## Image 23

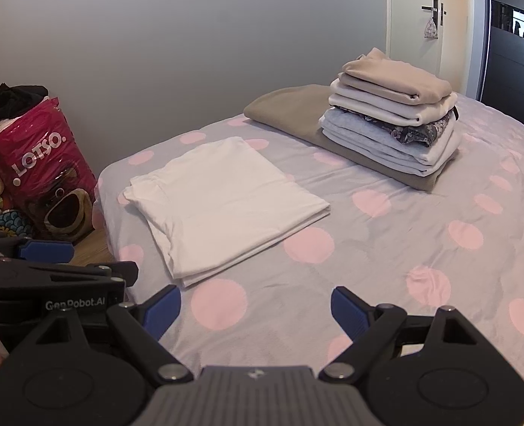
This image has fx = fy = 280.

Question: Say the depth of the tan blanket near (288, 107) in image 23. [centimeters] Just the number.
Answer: 71.1

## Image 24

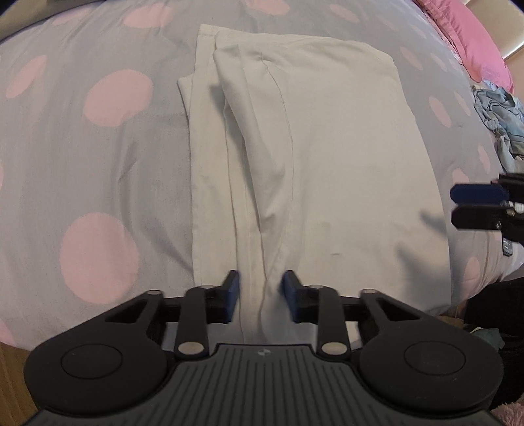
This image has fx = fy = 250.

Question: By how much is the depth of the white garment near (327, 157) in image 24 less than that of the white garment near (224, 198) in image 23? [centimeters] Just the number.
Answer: 29.3

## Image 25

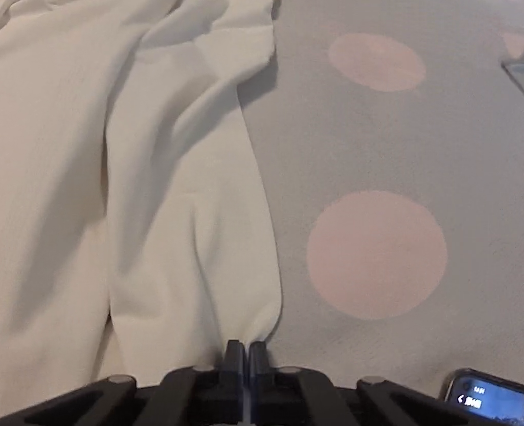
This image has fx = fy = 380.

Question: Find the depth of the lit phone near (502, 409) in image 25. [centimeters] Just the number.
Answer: 13.5

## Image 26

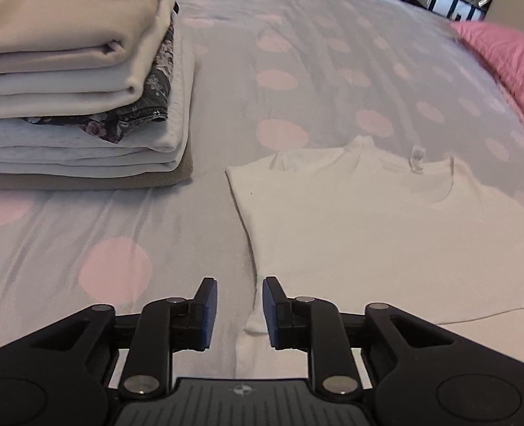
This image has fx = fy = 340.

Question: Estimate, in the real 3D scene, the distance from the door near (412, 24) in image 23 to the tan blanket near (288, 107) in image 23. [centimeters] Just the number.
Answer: 184.6

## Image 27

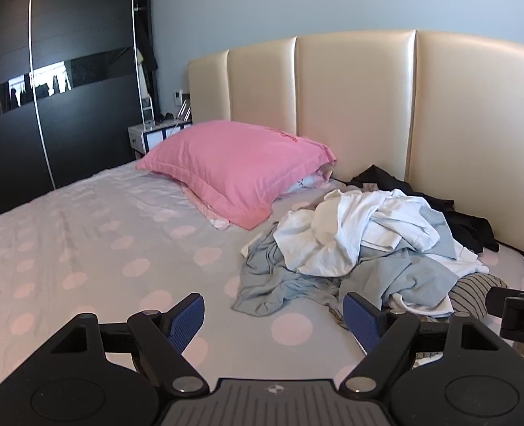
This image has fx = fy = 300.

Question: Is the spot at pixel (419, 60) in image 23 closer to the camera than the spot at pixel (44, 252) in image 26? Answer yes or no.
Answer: No

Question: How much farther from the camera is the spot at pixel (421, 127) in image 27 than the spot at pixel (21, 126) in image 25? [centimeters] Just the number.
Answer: 47.5

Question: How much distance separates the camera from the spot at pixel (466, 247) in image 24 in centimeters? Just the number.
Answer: 27.3

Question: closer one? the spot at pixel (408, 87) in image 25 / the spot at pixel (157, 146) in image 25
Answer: spot at pixel (157, 146) in image 25

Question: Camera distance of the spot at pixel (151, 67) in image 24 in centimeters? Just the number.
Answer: 19.2

